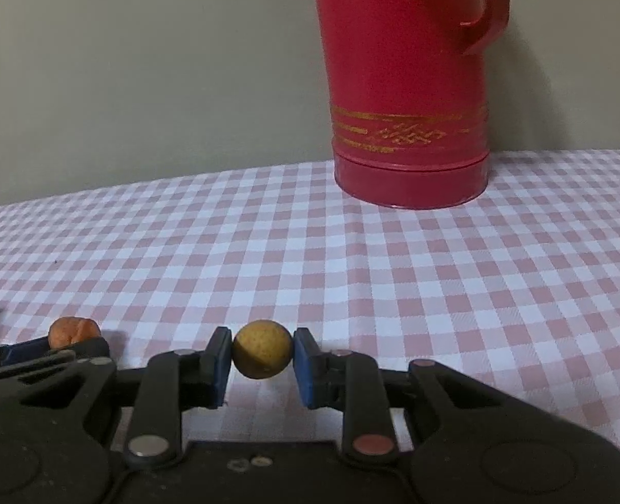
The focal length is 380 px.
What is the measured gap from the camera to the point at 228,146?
43.7 cm

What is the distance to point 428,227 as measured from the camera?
0.28 metres

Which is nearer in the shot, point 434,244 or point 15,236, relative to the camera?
point 434,244

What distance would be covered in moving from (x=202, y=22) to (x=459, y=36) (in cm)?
27.7

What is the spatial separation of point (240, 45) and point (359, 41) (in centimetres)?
17.8

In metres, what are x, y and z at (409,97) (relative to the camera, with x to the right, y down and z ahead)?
(0.075, -0.112, 0.259)

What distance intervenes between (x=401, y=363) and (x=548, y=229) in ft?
0.58

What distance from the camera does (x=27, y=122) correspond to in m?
0.42

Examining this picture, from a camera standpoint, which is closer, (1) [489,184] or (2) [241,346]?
(2) [241,346]

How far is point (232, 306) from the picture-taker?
230mm

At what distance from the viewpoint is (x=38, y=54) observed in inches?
14.34

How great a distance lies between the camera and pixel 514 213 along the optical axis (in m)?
0.28

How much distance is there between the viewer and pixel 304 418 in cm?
16.2

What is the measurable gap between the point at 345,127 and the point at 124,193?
0.27 m

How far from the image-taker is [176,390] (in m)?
0.07

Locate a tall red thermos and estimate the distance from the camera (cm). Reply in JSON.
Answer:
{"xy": [410, 67], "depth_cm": 24.6}

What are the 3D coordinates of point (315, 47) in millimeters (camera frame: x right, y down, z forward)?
(11, -217, 368)

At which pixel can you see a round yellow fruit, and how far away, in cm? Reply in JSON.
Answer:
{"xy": [263, 349], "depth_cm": 12.8}
